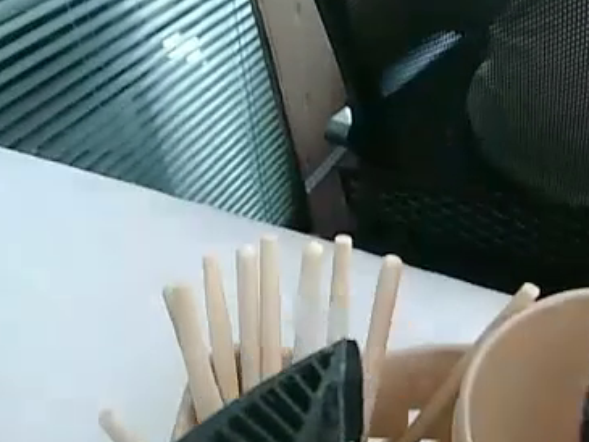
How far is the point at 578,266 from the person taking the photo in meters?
0.65

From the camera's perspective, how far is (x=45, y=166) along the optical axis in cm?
56.1

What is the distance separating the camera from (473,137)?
2.054ft

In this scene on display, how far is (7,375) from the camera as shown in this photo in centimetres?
41.3

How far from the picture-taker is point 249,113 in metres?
1.17

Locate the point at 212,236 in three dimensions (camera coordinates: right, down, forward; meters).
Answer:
(-0.053, 0.010, 0.486)

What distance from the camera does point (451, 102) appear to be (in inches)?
23.61

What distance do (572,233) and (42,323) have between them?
43.8 centimetres

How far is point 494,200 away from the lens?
660 mm

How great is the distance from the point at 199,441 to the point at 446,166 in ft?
1.95

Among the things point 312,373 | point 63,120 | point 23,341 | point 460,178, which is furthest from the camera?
point 63,120

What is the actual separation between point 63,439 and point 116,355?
2.12 inches

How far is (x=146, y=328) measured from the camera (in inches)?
16.87

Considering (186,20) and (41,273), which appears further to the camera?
(186,20)

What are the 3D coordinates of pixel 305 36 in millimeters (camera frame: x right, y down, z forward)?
(18, -281, 1125)

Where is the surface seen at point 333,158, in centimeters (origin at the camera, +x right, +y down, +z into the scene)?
(6.7, -10.8, 127.0)

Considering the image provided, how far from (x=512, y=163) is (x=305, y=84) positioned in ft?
1.95

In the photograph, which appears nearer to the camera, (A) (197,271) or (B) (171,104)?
(A) (197,271)

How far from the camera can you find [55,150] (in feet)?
3.12

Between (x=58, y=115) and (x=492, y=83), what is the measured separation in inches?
23.17

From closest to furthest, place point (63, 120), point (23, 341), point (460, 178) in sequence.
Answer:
point (23, 341) < point (460, 178) < point (63, 120)

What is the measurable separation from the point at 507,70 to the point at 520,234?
0.20 metres

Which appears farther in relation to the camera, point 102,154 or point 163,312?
point 102,154
